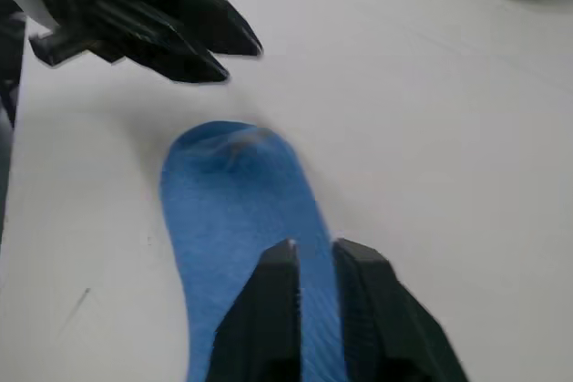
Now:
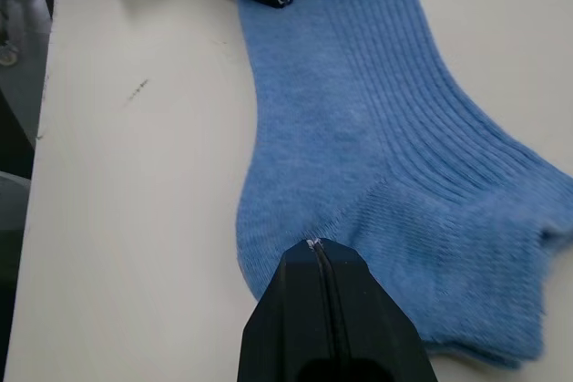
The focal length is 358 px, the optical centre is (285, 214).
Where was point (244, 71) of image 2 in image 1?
[167, 270]
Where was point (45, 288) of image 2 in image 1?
out of view
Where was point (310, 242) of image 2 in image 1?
on the gripper
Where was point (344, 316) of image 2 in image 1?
on the gripper
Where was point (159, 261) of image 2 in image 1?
out of view
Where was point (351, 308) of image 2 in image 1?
on the gripper
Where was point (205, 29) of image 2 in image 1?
[134, 227]
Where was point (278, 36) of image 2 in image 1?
[194, 232]
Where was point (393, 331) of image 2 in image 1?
on the gripper
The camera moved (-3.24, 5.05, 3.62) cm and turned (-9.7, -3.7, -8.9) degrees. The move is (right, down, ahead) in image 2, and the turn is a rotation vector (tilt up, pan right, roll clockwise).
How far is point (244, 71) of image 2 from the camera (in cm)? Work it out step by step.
Match in image 1: (167, 270)
Lens distortion: small
With the camera's turn undone = (167, 270) rotated by (9.7, 3.7, 8.9) degrees = (191, 192)
Disparity in y = 192 - 71 = 121 px
Pixels from centre = 192 - 214 = -22 px
Depth = (focal length * move down - pixels from centre * move ahead) / disparity = (358 * 5.05 - (-22) * 3.62) / 121 = (1807.9 - (-79.64)) / 121 = 1887.54 / 121 = 15.6 cm
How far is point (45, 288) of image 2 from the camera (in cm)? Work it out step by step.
Match in image 1: out of view, so can't triangulate
Depth ≈ 11.0 cm
